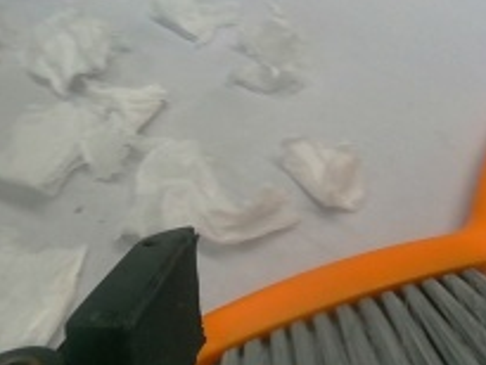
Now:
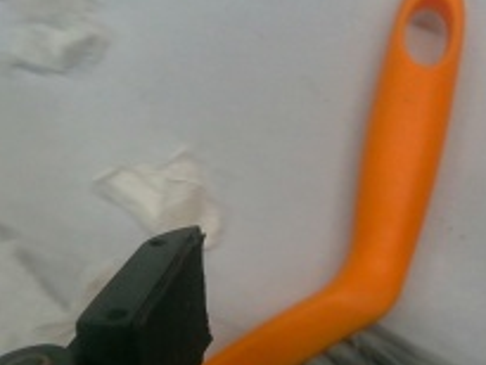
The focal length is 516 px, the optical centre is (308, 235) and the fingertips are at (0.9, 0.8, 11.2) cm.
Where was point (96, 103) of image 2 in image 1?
[287, 112]
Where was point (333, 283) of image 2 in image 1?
[456, 233]
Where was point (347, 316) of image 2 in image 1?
[466, 252]
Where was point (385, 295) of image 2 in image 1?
out of view
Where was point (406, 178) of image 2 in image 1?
out of view
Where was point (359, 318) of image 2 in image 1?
[477, 256]
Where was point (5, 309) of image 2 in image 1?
[187, 198]
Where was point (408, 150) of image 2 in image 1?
out of view
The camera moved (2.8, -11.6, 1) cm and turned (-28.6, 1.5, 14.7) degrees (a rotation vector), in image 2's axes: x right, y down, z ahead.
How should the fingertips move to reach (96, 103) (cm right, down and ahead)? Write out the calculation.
Match in image 1: (287, 112)
Lens distortion: small
Corrected for the turn = (287, 112) rotated by (28.6, -1.5, -14.7) degrees = (185, -211)
Shift in y = -211 − 103 = -314 px
Pixels from centre = -211 − 235 = -446 px
Depth = (focal length × move down − pixels from centre × move ahead) ÷ shift = (516 × (-11.6) − (-446) × 1) ÷ (-314) = (-5985.6 − (-446)) ÷ (-314) = -5539.6 ÷ (-314) = 17.6 cm
Right of the camera = (x − centre x) × depth ÷ focal length = (96 − 308) × 17.6 ÷ 516 = -7.2 cm
Down from the camera = (y − centre y) × depth ÷ focal length = (103 − 235) × 17.6 ÷ 516 = -4.5 cm
From the fingertips = (right, down, depth) − fingertips = (-7.2, -4.5, 17.6) − (0.9, 0.8, 11.2) = (-8.1, -5.3, 6.4) cm
If I closed now, would that point be between the fingertips? no
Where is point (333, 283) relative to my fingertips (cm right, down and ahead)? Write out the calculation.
Match in image 1: (456, 233)
Lens distortion: small
Corrected for the turn = (456, 233) rotated by (28.6, -1.5, -14.7) degrees = (421, -90)
Shift in y = -90 − 283 = -373 px
Pixels from centre = -90 − 235 = -325 px
Depth = (focal length × move down − pixels from centre × move ahead) ÷ shift = (516 × (-11.6) − (-325) × 1) ÷ (-373) = (-5985.6 − (-325)) ÷ (-373) = -5660.6 ÷ (-373) = 15.2 cm
Right of the camera = (x − centre x) × depth ÷ focal length = (333 − 308) × 15.2 ÷ 516 = 0.7 cm
Down from the camera = (y − centre y) × depth ÷ focal length = (283 − 235) × 15.2 ÷ 516 = 1.4 cm
From the fingertips = (right, down, depth) − fingertips = (0.7, 1.4, 15.2) − (0.9, 0.8, 11.2) = (-0.2, 0.6, 4.0) cm
If I closed now, would that point be between the fingertips? no
